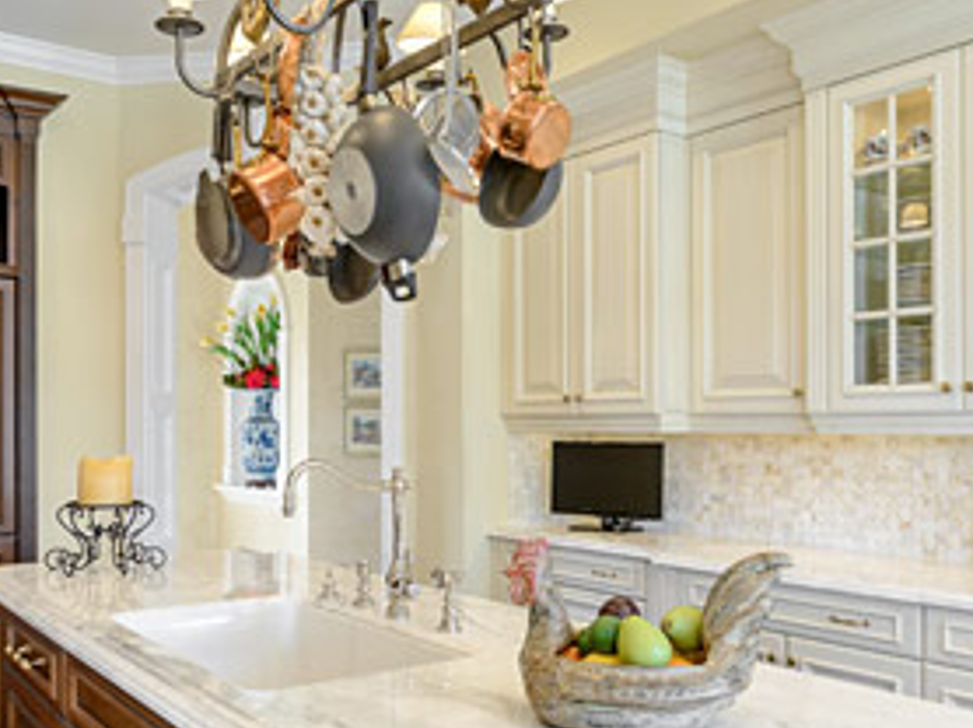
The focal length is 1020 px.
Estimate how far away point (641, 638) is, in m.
1.253
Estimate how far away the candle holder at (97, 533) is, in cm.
270.5
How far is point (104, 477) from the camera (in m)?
2.691
